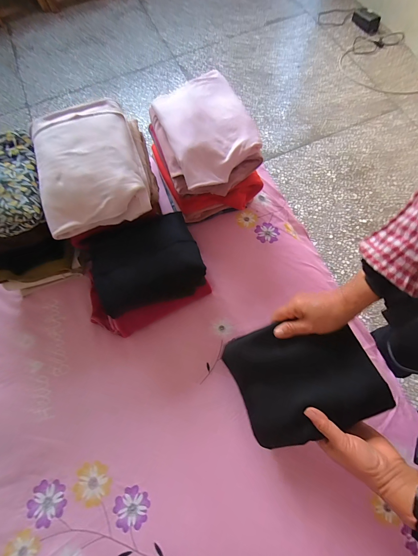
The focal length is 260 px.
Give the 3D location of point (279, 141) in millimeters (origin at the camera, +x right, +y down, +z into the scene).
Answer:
(377, -732, 1372)

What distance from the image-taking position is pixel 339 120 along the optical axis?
1386mm

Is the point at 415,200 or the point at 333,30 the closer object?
the point at 415,200

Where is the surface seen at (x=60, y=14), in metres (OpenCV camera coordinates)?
(-0.932, -1.661, 1.615)

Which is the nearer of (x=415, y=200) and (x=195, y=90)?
(x=415, y=200)

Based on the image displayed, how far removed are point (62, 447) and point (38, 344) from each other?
0.689ft

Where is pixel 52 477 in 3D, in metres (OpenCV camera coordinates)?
(-0.291, 0.372, 0.479)

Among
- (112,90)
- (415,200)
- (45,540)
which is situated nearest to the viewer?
(415,200)

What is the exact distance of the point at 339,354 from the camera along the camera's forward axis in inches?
14.95

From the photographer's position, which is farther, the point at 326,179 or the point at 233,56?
the point at 233,56

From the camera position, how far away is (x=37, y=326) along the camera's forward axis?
0.564 meters

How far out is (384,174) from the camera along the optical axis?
127.3 cm

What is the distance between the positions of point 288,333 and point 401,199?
1226 mm

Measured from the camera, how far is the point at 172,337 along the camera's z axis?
55.8 cm

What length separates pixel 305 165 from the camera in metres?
1.322

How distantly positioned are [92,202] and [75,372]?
349 millimetres

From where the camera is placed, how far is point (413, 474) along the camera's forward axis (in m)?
0.316

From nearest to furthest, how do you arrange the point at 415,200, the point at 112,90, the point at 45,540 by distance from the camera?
the point at 415,200 < the point at 45,540 < the point at 112,90

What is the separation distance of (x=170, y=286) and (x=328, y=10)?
2.230 meters

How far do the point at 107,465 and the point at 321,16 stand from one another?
8.134ft

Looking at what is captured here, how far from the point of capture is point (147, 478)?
0.474 metres

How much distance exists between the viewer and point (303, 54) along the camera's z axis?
5.072 feet

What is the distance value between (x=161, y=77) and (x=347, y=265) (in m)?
1.487
